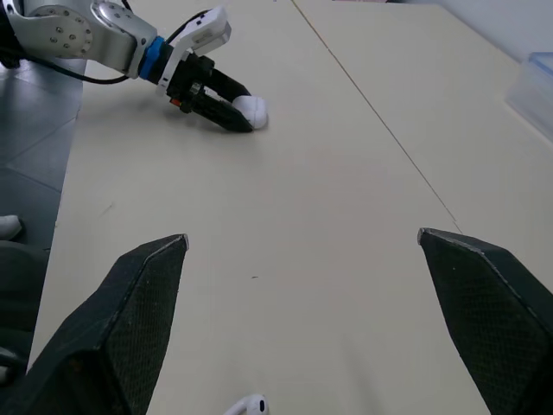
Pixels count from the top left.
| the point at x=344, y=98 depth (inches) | 19 |
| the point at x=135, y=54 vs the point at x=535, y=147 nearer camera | point at x=135, y=54 |
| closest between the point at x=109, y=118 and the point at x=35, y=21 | point at x=35, y=21 |
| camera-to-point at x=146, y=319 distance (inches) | 3 |
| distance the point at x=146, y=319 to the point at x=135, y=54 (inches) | 14 |
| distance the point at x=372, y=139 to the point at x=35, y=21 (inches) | 15 |
